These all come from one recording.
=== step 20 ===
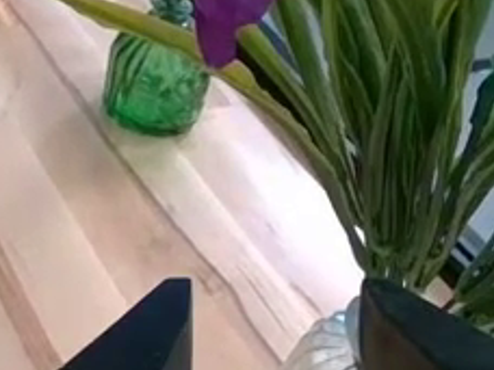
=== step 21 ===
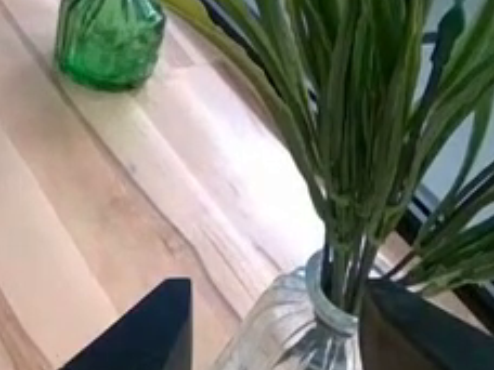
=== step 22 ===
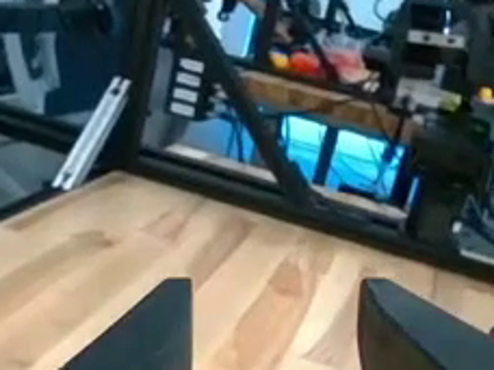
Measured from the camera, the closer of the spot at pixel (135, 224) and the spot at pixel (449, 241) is the spot at pixel (135, 224).
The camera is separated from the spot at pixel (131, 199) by 28 inches.
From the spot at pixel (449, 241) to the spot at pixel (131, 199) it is 13 inches.
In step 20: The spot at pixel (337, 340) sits 10 inches from the camera.
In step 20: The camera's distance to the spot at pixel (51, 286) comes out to 14 inches.
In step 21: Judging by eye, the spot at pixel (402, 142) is 6 inches from the camera.
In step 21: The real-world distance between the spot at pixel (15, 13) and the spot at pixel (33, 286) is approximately 9 inches.
